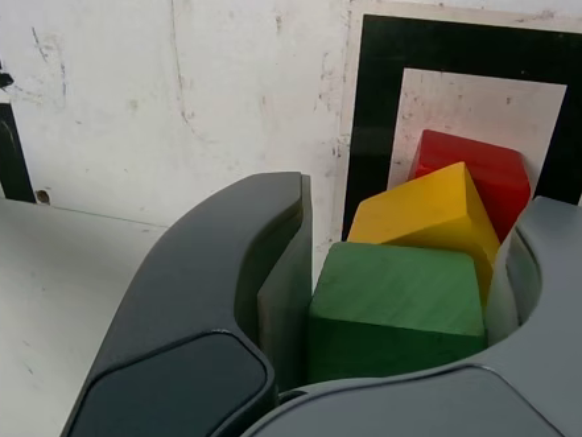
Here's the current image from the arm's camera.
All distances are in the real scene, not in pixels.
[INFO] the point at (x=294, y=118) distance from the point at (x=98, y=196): 12 centimetres.
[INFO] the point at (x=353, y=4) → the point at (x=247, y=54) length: 5 centimetres.
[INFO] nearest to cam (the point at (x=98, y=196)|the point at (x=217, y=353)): The point at (x=217, y=353).
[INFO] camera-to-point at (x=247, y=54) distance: 22 centimetres.
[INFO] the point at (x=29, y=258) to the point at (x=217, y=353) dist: 28 centimetres.
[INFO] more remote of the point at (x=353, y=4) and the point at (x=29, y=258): The point at (x=29, y=258).
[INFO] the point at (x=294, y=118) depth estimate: 22 centimetres.
